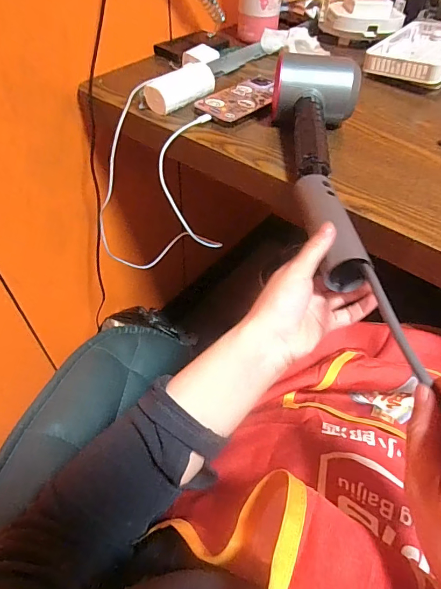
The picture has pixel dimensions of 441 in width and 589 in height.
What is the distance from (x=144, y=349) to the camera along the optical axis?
21.13 inches

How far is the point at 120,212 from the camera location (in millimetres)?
732

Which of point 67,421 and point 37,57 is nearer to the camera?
point 67,421

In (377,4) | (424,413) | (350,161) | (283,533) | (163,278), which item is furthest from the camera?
(163,278)

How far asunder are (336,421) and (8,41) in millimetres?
547

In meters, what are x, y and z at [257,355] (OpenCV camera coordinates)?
(0.028, 0.045, 0.283)

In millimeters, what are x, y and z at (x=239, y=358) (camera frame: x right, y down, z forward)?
(14, 47, 282)

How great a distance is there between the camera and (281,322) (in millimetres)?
282

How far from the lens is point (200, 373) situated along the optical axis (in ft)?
0.925

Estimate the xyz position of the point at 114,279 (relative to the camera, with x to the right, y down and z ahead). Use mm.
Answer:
(-239, -33, 862)

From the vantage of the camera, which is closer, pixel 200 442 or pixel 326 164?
pixel 200 442

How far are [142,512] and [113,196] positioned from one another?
560 mm

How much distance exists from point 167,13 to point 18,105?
0.942 ft

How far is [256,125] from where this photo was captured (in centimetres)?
48.7

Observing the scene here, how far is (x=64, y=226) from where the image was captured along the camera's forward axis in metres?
0.651

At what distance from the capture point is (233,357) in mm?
282

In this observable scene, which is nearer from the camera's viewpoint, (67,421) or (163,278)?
(67,421)

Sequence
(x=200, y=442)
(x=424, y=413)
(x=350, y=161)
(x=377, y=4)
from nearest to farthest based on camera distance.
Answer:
(x=424, y=413) < (x=200, y=442) < (x=350, y=161) < (x=377, y=4)

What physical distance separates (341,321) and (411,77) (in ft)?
1.436

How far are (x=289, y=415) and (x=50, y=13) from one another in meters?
0.544

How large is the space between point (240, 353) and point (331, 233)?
4.77 inches

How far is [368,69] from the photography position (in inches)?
22.85

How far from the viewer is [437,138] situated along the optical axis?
488 mm
